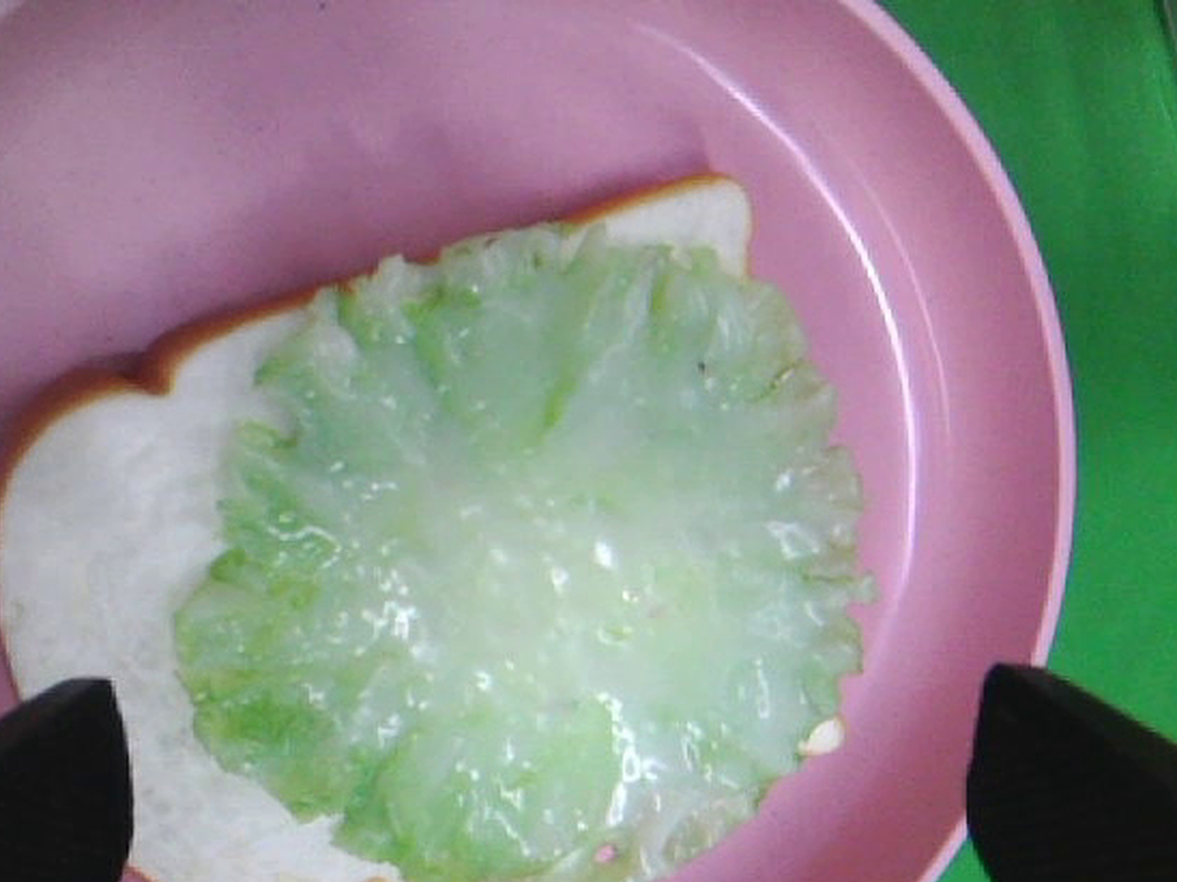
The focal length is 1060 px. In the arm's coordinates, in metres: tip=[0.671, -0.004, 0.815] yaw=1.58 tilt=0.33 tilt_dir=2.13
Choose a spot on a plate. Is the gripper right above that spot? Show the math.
Plate: pixel (97, 172)
Going straight down, the gripper lands at: (452, 605)
Error right in the image ≈ -0.050 m
Error up in the image ≈ 0.065 m
Image right, in the arm's axes = (cos(yaw), sin(yaw)) = (cos(1.58), sin(1.58)) = (-0.009, 1.000)
Image up, in the arm's axes = (-sin(yaw), cos(yaw)) = (-1.000, -0.009)
Move = error right × image right + error up × image up = -0.050 × (-0.009, 1.000) + 0.065 × (-1.000, -0.009) = (-0.065, -0.051) m
New position = tip + move = (0.671, -0.004) + (-0.065, -0.051) = (0.606, -0.055) m
Distance to move = √((-0.065)² + (-0.051)²) = 0.083 m
Lined up (within 0.02 m)? 0.083 ≥ 0.02, so no
